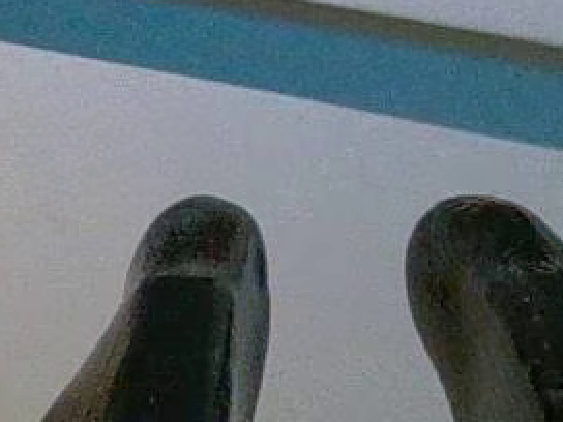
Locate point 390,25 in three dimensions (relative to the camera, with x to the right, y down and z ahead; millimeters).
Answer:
(37, -63, 280)

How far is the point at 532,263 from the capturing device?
8.2 centimetres

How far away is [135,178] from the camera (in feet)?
1.159

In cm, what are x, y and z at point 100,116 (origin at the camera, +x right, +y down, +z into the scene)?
(-7.5, -3.9, 34.5)

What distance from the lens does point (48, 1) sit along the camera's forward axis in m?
0.327

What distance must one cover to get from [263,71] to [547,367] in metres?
0.248

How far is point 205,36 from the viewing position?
1.012ft

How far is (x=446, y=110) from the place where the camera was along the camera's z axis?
28.8cm

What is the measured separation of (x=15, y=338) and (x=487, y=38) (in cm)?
28.5

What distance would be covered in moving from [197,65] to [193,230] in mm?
231

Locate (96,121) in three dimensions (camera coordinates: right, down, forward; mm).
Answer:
(-77, -38, 347)

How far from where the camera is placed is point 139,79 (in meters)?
0.329

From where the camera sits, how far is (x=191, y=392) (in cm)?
6.7

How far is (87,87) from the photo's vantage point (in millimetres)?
340

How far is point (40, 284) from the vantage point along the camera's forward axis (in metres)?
0.404

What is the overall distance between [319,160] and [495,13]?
91 millimetres

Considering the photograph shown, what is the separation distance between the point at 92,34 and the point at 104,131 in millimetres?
42
